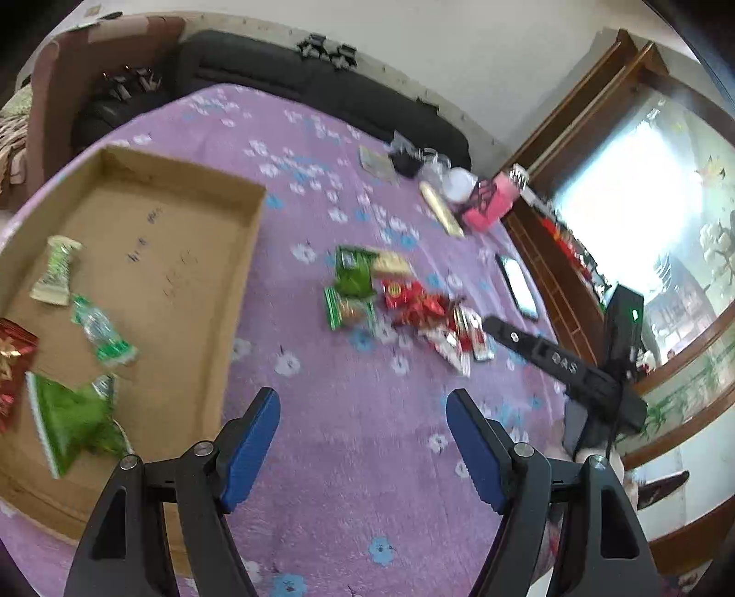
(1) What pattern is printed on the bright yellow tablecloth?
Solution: The tablecloth is purple, with flowers
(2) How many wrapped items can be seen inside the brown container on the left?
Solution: Four
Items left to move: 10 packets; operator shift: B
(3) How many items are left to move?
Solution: 10 packets
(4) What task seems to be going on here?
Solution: Small wrapped snacks or sweets seem to be being moved between the table and a cardboard box.
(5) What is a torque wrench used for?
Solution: It tightens a bolt or nut to a set amount of torque.
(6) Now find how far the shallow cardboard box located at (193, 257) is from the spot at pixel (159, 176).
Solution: 11.1 cm
